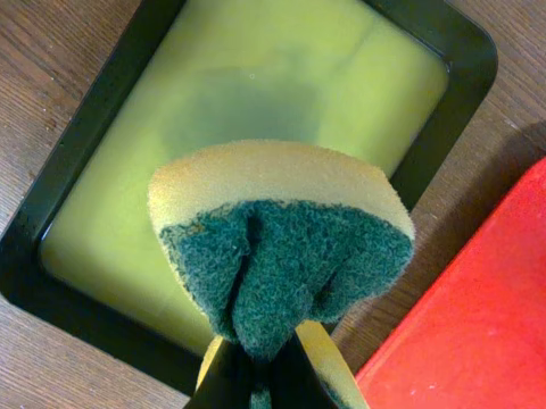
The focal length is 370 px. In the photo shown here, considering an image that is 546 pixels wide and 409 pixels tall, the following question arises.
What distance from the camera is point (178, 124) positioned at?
0.768 ft

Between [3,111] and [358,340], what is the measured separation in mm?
280

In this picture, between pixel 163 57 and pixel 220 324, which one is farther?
pixel 163 57

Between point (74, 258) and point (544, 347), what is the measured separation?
13.61 inches

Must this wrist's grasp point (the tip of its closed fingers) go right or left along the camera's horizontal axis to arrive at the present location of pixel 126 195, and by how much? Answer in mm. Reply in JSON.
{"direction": "left", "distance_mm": 90}

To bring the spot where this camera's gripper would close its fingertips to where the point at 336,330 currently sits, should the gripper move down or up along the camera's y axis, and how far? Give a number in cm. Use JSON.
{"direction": "down", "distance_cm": 5.6}

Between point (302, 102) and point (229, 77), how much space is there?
0.050 m

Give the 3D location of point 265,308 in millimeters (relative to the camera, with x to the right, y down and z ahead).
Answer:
(-1, 19, 69)

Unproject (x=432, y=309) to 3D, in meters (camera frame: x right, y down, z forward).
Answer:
(0.116, 0.076, 0.269)

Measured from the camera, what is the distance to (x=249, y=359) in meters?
0.070

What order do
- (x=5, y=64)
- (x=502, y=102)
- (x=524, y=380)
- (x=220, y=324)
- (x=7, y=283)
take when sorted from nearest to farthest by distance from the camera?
1. (x=220, y=324)
2. (x=7, y=283)
3. (x=5, y=64)
4. (x=502, y=102)
5. (x=524, y=380)

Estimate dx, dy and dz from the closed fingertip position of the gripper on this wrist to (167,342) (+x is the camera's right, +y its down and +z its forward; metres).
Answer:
(-0.067, 0.058, 0.148)

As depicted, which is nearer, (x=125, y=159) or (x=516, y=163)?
(x=125, y=159)

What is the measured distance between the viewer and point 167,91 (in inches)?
9.10

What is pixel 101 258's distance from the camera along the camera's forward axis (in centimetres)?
23.5

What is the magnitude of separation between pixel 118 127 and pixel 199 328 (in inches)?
5.58

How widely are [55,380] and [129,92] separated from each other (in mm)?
198

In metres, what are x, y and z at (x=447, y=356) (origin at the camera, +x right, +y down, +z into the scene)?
(0.129, 0.112, 0.274)

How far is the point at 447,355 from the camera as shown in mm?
274

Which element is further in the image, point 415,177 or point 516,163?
point 516,163

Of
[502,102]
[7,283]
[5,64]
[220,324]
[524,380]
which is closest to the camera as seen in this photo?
[220,324]

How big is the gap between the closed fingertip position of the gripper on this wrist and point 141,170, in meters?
0.170

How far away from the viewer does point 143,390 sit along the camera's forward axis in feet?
0.828

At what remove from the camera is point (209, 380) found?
0.064 meters

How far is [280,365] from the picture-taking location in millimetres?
68

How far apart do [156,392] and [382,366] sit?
0.162m

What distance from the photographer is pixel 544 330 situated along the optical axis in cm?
28.1
